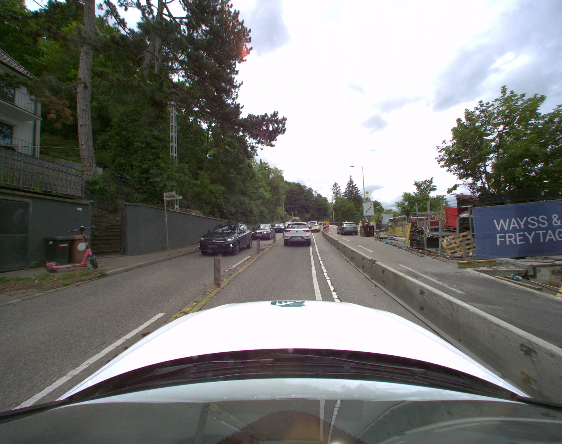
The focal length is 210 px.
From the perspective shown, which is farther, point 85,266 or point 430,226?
point 430,226

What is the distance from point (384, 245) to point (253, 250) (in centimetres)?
805

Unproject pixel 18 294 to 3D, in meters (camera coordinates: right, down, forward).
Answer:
(-5.57, 1.51, 4.39)

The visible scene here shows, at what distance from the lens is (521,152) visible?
9.81 meters

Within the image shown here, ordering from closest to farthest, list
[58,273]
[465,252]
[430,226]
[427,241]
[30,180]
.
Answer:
[58,273]
[30,180]
[465,252]
[427,241]
[430,226]

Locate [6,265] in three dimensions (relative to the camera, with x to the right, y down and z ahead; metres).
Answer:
(-7.65, 1.20, 5.78)

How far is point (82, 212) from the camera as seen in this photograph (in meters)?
7.82

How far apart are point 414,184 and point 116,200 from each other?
24.6m

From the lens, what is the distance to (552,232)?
701cm

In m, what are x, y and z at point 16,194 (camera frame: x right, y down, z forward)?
(-7.68, -0.74, 6.02)

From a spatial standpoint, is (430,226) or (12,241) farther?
(430,226)

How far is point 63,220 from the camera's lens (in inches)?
285

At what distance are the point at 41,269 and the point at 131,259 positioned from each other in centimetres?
218

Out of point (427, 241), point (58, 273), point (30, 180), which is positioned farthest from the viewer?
point (427, 241)

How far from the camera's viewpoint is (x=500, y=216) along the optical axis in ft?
23.5

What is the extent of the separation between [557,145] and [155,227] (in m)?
20.4

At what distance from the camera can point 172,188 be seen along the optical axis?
11.9 metres

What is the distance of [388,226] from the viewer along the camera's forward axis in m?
18.3

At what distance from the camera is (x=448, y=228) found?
10897mm

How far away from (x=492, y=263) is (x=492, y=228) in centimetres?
118

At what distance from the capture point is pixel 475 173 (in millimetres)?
13277

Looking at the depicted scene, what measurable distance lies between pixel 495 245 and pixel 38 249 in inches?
586

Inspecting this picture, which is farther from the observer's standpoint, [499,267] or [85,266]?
[499,267]
